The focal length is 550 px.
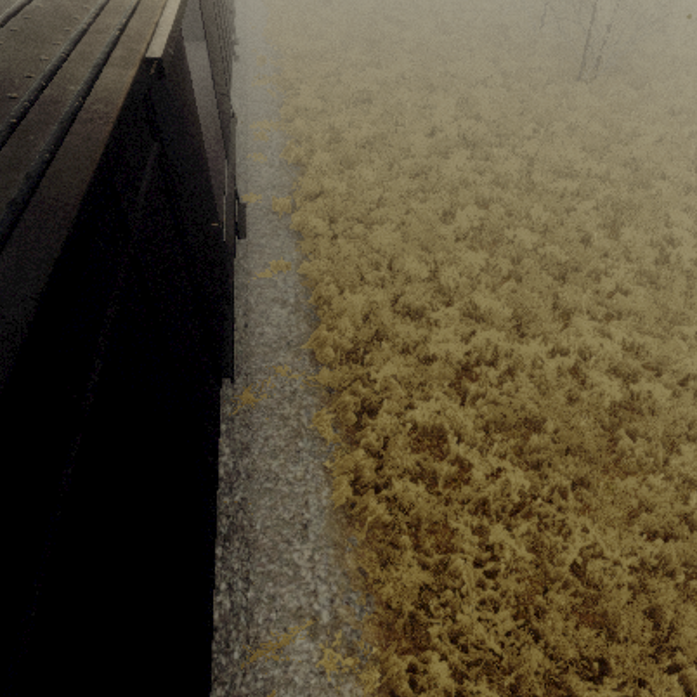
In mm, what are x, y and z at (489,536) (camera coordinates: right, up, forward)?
(1590, -2070, 6471)

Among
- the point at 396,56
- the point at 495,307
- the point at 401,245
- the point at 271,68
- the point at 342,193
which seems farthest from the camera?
the point at 396,56

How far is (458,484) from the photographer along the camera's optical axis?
300 inches

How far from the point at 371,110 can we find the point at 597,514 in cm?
1186

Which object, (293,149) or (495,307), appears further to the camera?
(293,149)

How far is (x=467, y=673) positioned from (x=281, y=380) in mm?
4205

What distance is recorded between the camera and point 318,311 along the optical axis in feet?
31.0

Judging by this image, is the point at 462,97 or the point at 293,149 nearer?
the point at 293,149

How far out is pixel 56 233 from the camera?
2.24 meters

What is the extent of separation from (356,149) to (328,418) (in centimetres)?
809

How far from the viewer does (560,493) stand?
7.50m

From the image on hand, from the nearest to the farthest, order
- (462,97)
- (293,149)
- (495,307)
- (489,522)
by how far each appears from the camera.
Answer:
(489,522), (495,307), (293,149), (462,97)

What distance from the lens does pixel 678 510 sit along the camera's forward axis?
6.76 metres

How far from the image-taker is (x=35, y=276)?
2045 mm

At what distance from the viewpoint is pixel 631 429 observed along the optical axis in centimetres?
794

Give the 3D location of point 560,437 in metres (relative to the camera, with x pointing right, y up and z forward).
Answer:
(2.88, -1.17, 7.67)

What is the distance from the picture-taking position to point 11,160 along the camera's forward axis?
257 centimetres

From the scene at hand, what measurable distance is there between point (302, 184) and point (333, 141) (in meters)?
3.00

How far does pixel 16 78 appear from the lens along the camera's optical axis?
3.20 meters

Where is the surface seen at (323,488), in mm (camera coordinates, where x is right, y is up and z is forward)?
(-306, -1686, 7087)

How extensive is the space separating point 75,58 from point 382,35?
19.4 metres

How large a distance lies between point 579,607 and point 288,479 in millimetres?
3586

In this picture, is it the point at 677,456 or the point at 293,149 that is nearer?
the point at 677,456
